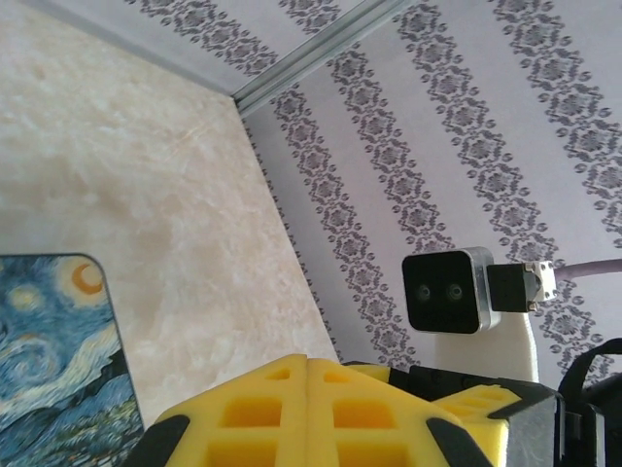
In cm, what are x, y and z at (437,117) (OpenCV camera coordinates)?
(22.3, -20.0, 63.7)

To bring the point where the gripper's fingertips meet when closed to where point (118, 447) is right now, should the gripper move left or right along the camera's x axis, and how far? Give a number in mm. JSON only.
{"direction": "left", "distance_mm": 105}

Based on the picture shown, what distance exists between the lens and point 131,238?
1.230 feet

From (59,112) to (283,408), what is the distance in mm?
402

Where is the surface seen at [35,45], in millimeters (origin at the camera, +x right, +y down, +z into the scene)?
(-262, -187, 369)

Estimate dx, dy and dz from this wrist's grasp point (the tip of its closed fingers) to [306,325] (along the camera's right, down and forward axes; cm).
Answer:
(0.2, 10.4, 50.4)

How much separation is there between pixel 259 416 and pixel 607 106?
2.234 feet

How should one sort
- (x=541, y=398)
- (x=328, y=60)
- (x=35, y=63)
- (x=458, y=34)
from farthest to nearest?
(x=328, y=60)
(x=458, y=34)
(x=35, y=63)
(x=541, y=398)

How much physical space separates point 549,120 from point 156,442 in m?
0.678

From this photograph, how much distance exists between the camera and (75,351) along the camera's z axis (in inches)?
8.31

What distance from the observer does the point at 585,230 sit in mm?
559

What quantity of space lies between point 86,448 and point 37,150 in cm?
25.4

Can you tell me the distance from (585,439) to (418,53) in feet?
2.089

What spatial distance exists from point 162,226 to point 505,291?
349mm

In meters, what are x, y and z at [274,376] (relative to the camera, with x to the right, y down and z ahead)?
(-0.006, 0.029, 0.080)

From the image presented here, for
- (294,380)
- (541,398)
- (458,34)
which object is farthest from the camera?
(458,34)

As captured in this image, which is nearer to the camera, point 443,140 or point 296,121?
point 443,140

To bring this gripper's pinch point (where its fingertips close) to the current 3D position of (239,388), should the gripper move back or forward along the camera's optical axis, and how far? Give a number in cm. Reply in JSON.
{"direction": "back", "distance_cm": 2.0}

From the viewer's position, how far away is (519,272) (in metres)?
0.179

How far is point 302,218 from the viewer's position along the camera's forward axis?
2.449ft

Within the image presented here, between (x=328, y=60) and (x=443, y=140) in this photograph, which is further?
(x=328, y=60)

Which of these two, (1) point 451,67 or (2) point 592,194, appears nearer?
(2) point 592,194

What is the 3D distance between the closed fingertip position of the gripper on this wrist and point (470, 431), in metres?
0.055

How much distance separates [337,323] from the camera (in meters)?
0.724

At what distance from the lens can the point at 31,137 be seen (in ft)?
1.067

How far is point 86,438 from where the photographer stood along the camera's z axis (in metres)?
0.198

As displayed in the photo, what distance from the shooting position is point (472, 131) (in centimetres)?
61.6
